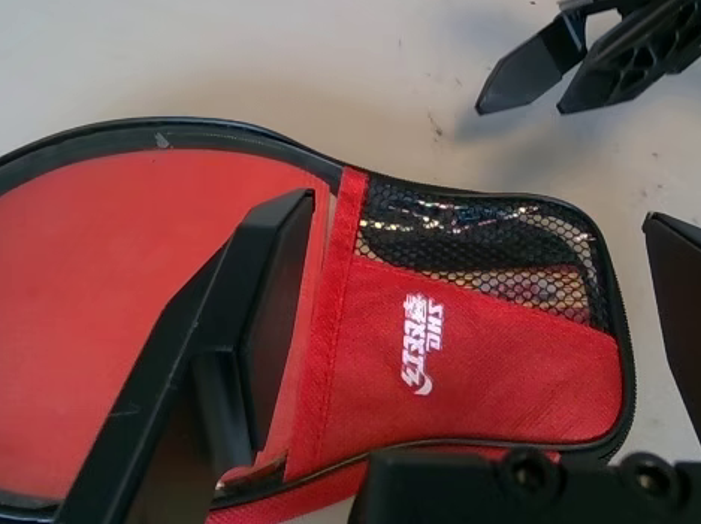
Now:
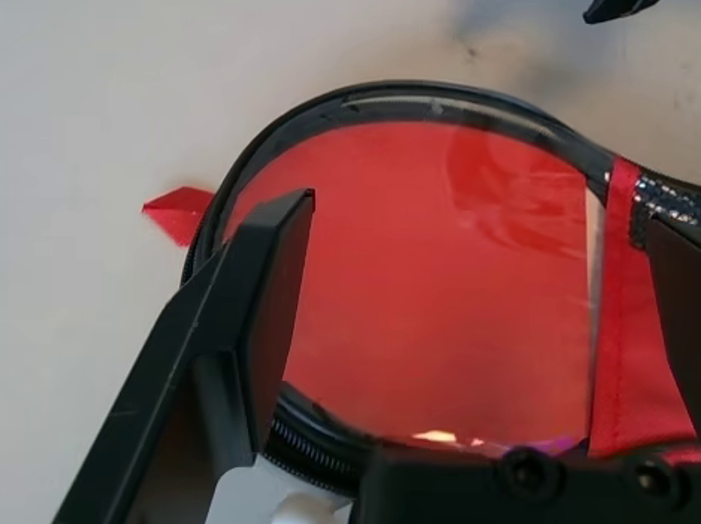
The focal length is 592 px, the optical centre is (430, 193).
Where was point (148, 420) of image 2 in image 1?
on the gripper
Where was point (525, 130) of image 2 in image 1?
moved
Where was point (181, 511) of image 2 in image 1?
on the gripper
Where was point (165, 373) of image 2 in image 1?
on the gripper
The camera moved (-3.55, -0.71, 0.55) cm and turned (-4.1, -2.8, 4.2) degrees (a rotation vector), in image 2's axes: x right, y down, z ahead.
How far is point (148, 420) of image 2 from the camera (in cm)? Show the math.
In image 1: it moves with the camera, so can't triangulate
Estimated depth ≈ 6.6 cm
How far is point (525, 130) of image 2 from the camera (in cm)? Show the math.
In image 1: it moved, so can't triangulate
Estimated depth ≈ 27.2 cm
